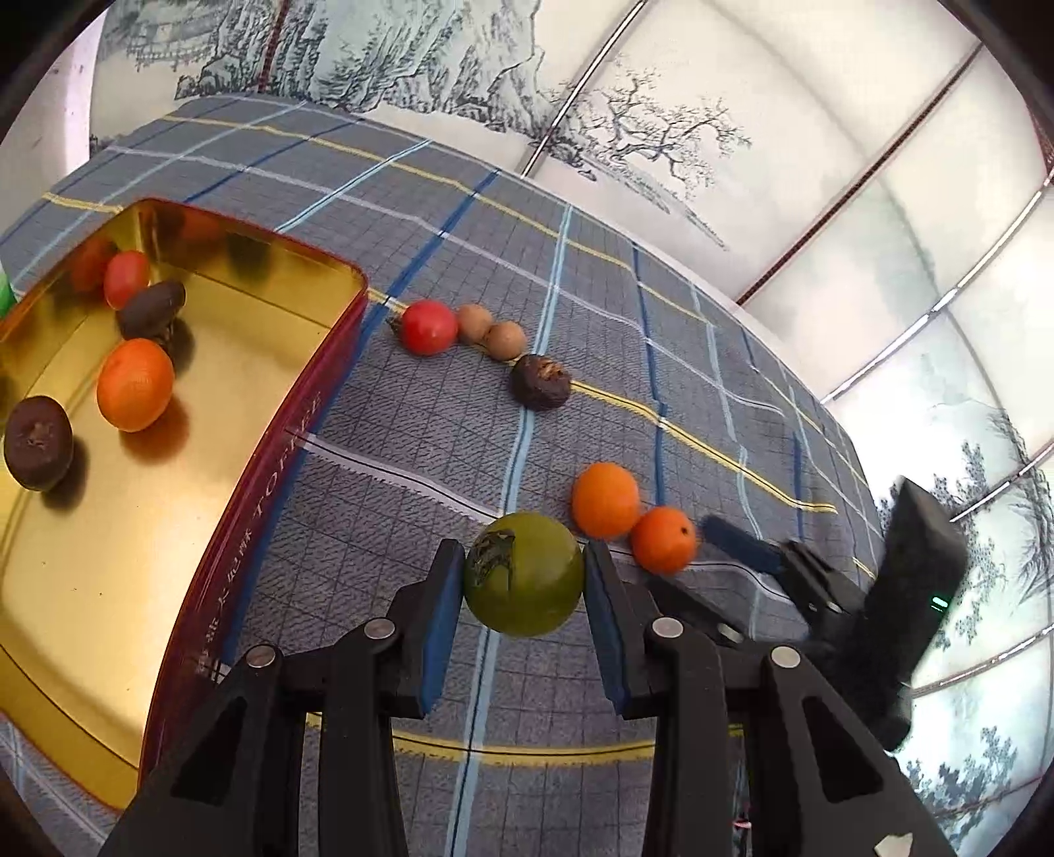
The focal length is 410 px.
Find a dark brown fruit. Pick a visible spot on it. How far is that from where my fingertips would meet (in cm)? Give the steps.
Where the fingertips would meet: at (524, 554), depth ~ 13.1 cm
Dark brown fruit: at (542, 383), depth ~ 23.0 cm
Ahead = object depth - fingertip depth = 23.0 - 13.1 = 9.9 cm
Right of the fingertips ~ 1.0 cm
Down from the fingertips ~ -7.2 cm
Total distance = sqrt(ahead**2 + right**2 + down**2) = sqrt(9.9**2 + 1.0**2 + (-7.2)**2) = 12.3 cm
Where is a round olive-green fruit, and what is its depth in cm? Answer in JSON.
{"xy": [524, 574], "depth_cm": 10.5}
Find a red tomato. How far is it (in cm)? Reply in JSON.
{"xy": [429, 327], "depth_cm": 20.6}
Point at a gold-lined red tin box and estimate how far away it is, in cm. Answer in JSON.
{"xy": [264, 475], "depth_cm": 11.8}
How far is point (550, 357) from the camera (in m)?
0.277
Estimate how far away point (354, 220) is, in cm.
26.0
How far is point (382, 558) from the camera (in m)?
0.159
